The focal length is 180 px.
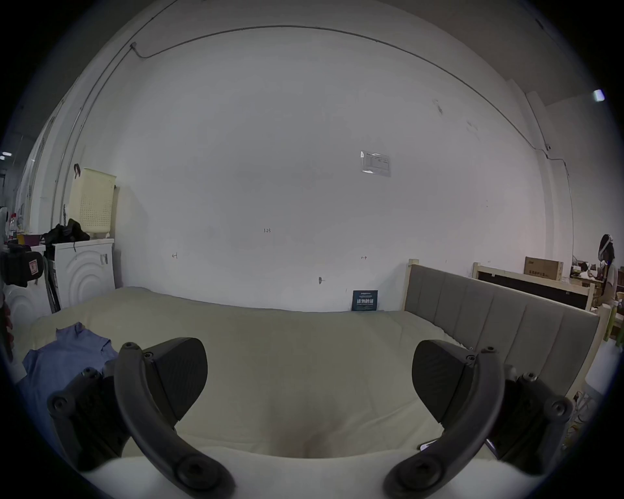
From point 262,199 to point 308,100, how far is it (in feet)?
2.668

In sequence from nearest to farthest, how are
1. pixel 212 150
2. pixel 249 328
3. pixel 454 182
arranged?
1. pixel 249 328
2. pixel 212 150
3. pixel 454 182

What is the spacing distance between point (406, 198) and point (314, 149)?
0.718 meters

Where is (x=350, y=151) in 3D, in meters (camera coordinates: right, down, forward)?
(0.254, -0.654, 1.098)

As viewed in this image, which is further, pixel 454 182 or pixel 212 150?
pixel 454 182

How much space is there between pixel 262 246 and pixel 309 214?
33.9cm

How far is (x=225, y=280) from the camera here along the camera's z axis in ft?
3.510

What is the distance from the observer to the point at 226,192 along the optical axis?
40.73 inches

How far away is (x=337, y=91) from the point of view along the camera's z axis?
3.445ft

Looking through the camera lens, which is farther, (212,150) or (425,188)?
(425,188)

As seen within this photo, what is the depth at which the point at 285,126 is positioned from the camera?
3.409 ft

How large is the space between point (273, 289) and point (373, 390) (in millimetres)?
821

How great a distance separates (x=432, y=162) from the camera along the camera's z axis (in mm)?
1168

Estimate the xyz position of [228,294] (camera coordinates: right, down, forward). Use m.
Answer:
(-0.530, 0.284, 1.076)

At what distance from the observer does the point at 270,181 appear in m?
1.061

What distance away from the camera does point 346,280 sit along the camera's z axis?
3.784 ft

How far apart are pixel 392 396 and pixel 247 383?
0.419 metres

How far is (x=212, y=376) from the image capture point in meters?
0.421

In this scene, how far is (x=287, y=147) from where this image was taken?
3.459 feet

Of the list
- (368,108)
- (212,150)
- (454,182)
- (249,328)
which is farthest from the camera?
(454,182)

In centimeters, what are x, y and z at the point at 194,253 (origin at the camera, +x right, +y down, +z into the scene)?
(-76.1, 2.2, 103.8)

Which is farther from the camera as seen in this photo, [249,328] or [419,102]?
[419,102]

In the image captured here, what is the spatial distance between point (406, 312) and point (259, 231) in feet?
3.461
